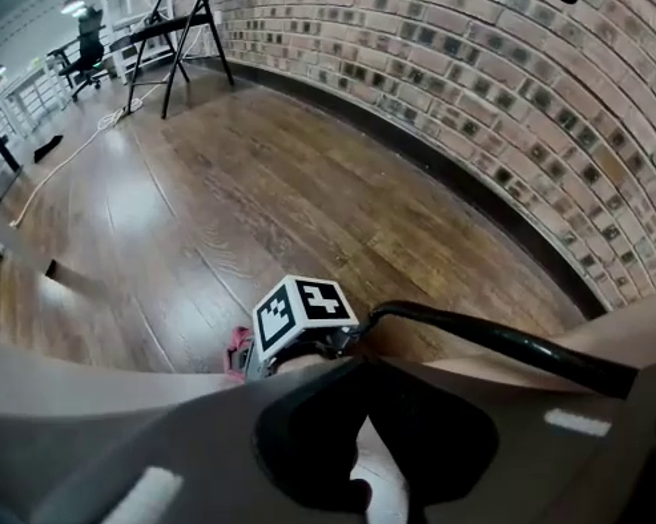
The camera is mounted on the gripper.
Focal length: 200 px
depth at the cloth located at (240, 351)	24.0 cm
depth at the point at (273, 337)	17.7 cm
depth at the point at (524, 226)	44.7 cm
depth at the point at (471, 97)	35.8 cm
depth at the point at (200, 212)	45.5 cm
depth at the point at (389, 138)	62.3 cm
